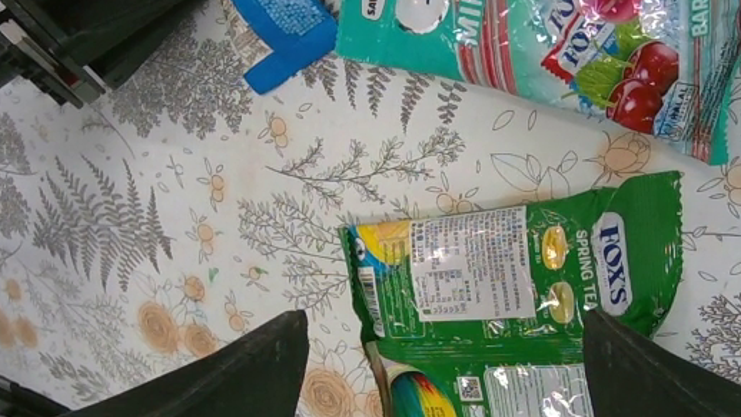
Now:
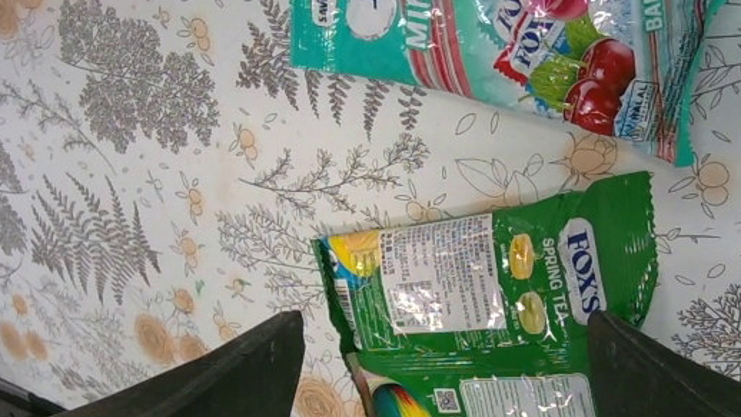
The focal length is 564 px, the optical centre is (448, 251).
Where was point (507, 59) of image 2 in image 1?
[555, 57]
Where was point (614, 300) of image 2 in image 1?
[640, 293]
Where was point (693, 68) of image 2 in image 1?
[732, 73]
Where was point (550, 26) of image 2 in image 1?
[600, 27]
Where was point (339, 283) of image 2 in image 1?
[365, 271]
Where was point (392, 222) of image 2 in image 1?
[421, 214]
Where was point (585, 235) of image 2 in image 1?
[617, 229]
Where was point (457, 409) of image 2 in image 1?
[479, 397]
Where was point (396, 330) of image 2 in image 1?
[423, 317]
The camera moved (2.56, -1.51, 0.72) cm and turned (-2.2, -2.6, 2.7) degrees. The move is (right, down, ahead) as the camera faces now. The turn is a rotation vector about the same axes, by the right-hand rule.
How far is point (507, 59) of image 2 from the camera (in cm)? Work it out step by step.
Match in image 1: (555, 57)
Lens distortion: small
Without the rotation = (555, 57) rotated by (2.2, 2.6, -2.7) degrees = (573, 25)
Disparity in x = 573 - 507 = 66 px
Pixels from centre = 573 - 448 = 125 px
Depth = (focal length × move right - pixels from centre × move ahead) / disparity = (564 × 2.56 - 125 × 0.72) / 66 = (1443.84 - 90) / 66 = 1353.84 / 66 = 20.5 cm
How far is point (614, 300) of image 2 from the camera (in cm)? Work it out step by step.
Match in image 1: (640, 293)
Lens distortion: small
Without the rotation = (640, 293) rotated by (2.2, 2.6, -2.7) degrees = (670, 262)
Disparity in x = 670 - 614 = 56 px
Pixels from centre = 670 - 448 = 222 px
Depth = (focal length × move right - pixels from centre × move ahead) / disparity = (564 × 2.56 - 222 × 0.72) / 56 = (1443.84 - 159.84) / 56 = 1284 / 56 = 22.9 cm
